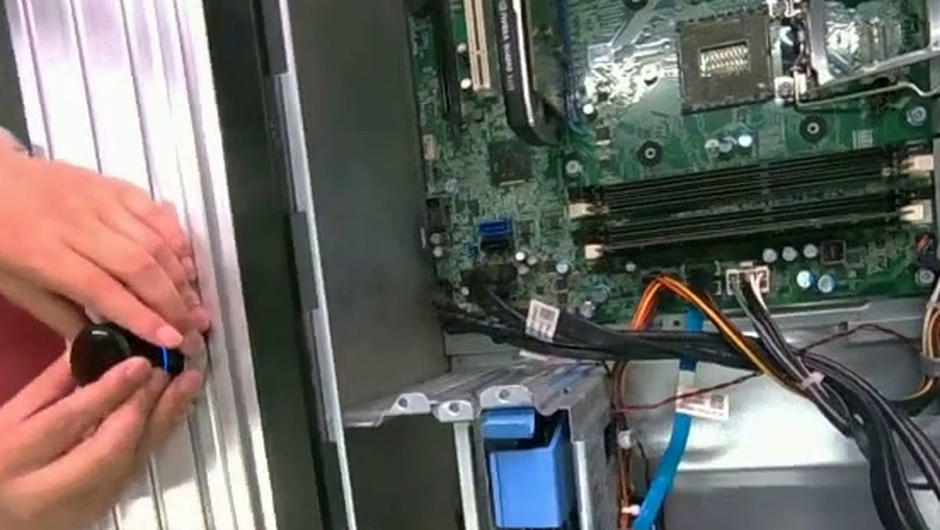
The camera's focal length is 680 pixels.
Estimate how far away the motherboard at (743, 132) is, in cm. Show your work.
Physical size ~ 24.6 cm
Edge pixels: (421, 132), (934, 132)
Apparent size = 934 - 421 = 513 px
Depth = focal length * physical size / apparent size = 680 * 24.6 / 513 = 32.6 cm
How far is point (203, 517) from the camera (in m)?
0.457
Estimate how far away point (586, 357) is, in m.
0.292
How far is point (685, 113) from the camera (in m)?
0.325
